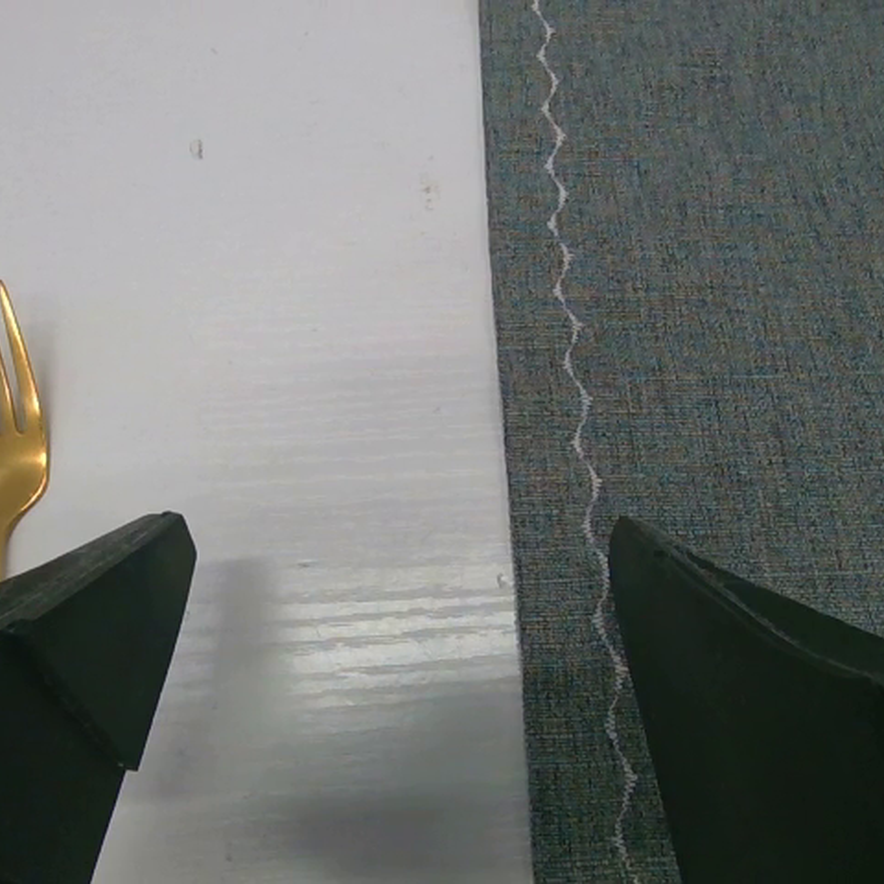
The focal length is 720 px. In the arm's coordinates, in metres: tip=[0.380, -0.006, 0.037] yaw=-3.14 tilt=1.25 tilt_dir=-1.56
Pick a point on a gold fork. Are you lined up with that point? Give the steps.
Gold fork: at (2, 455)
Going straight down, the gripper lands at: (406, 564)
Gap right in the picture ≈ -0.111 m
Gap up in the picture ≈ 0.029 m
Picture right, in the arm's axes = (cos(yaw), sin(yaw)) = (cos(-3.14), sin(-3.14)) = (-1.000, -0.002)
Picture up, in the arm's axes = (-sin(yaw), cos(yaw)) = (0.002, -1.000)
Move = gap right × picture right + gap up × picture up = -0.111 × (-1.000, -0.002) + 0.029 × (0.002, -1.000) = (0.111, -0.029) m
Target = tip + move = (0.380, -0.006) + (0.111, -0.029) = (0.491, -0.035) m
Length of the move = √(0.111² + (-0.029)²) = 0.115 m
Lined up (within 0.02 m)? 0.115 ≥ 0.02, so no
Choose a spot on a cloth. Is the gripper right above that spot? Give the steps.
Cloth: at (744, 192)
Going straight down, the gripper lands at: (406, 564)
Gap right in the picture ≈ 0.102 m
Gap up in the picture ≈ 0.114 m
Picture right, in the arm's axes = (cos(yaw), sin(yaw)) = (cos(-3.14), sin(-3.14)) = (-1.000, -0.002)
Picture up, in the arm's axes = (-sin(yaw), cos(yaw)) = (0.002, -1.000)
Move = gap right × picture right + gap up × picture up = 0.102 × (-1.000, -0.002) + 0.114 × (0.002, -1.000) = (-0.102, -0.114) m
Target = tip + move = (0.380, -0.006) + (-0.102, -0.114) = (0.278, -0.120) m
Length of the move = √((-0.102)² + (-0.114)²) = 0.153 m
Lined up (within 0.02 m)? 0.153 ≥ 0.02, so no
